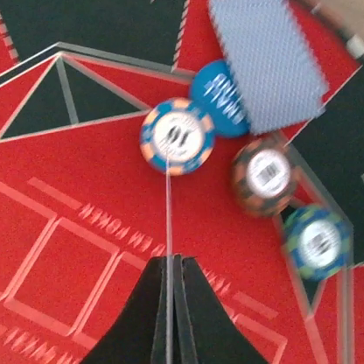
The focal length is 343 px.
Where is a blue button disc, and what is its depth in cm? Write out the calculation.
Pixel: (219, 97)
Edge pixels: (203, 67), (230, 137)
Apparent size = √((230 − 203)² + (137 − 67)²) = 75 px
Real size ≈ 4.6 cm
Distance = focal length × real size / apparent size = 343 × 4.6 / 75 = 21.0 cm
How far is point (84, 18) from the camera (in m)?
0.198
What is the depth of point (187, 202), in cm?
19.5
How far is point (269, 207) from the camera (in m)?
0.194
